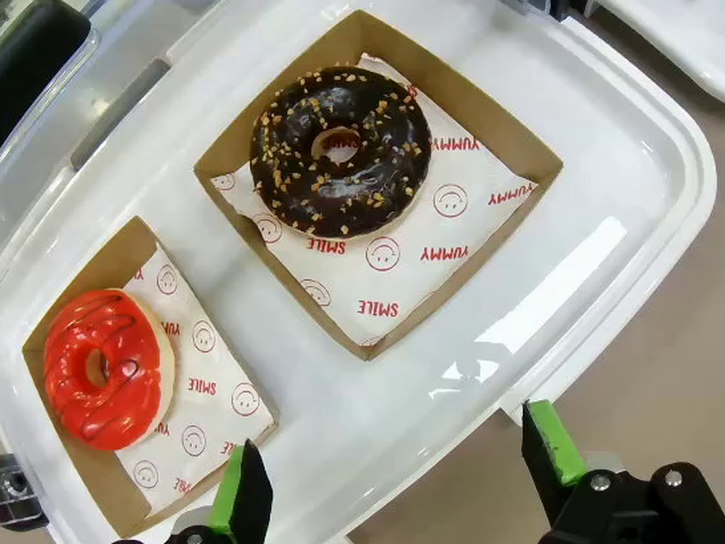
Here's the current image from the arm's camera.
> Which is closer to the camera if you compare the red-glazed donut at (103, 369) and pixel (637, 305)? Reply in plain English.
Should be pixel (637, 305).
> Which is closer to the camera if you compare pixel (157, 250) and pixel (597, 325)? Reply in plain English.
Should be pixel (597, 325).
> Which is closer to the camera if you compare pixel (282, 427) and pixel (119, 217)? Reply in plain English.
Should be pixel (282, 427).
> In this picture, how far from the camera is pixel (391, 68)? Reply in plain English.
0.252 m from the camera.
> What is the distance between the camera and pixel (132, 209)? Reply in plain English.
Around 0.281 m.
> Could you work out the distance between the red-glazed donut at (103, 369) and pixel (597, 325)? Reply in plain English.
Estimated: 0.265 m.
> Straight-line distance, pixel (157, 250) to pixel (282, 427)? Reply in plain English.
Just about 0.121 m.
